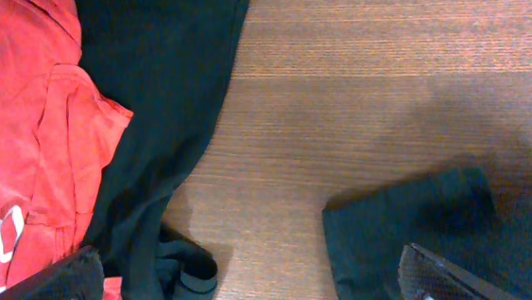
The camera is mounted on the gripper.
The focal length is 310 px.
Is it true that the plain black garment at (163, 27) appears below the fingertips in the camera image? no
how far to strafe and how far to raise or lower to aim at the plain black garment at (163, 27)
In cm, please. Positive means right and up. [-8.6, 5.1]
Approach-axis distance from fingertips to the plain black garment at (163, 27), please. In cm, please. 24.5
